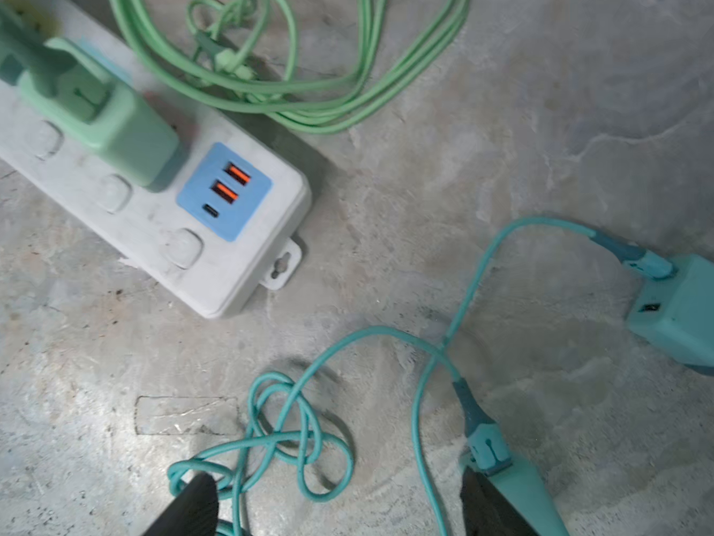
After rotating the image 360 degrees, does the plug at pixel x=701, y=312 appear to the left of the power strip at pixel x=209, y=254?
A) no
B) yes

A) no

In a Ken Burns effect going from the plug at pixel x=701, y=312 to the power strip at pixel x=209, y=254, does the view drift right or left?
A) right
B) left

B) left

